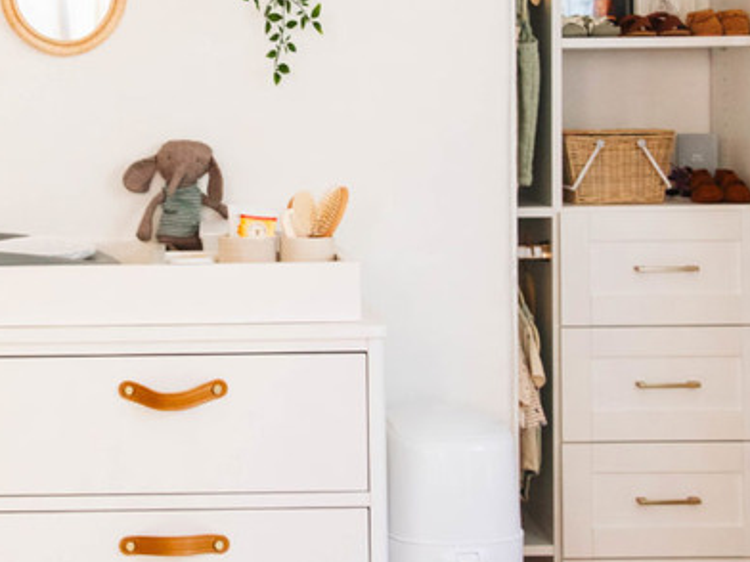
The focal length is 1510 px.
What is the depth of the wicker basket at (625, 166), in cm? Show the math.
Opposite edges: (563, 166), (671, 166)
Real size ≈ 23.2 cm
Size in the image = 671 - 563 = 108 px
Depth = focal length × real size / size in the image = 1510 × 23.2 / 108 = 324.4 cm
